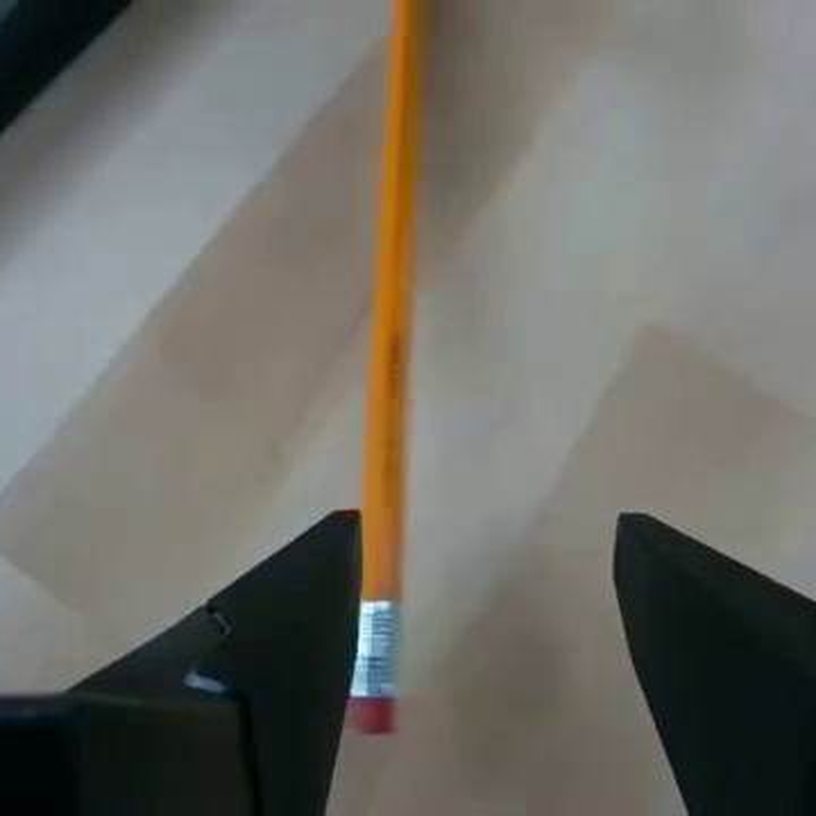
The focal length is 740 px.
[INFO] fingertip approach offset of the orange pencil at (391, 341): 4.8 cm
[INFO] gripper aim correction toward the orange pencil at (391, 341): left by 1.7 cm and up by 1.9 cm
